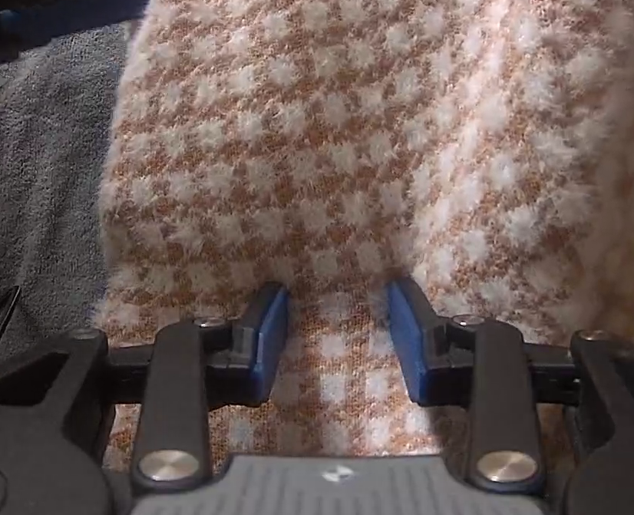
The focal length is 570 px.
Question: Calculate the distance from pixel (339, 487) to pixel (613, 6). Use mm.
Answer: It comes to 107 mm.

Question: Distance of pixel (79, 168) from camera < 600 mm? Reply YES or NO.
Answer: YES.

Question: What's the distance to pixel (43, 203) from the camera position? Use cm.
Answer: Depth: 30.5 cm.

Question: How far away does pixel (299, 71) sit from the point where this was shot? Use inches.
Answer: 5.9 in or so.

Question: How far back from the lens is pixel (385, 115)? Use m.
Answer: That's 0.147 m.

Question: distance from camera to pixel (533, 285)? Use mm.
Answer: 123 mm.

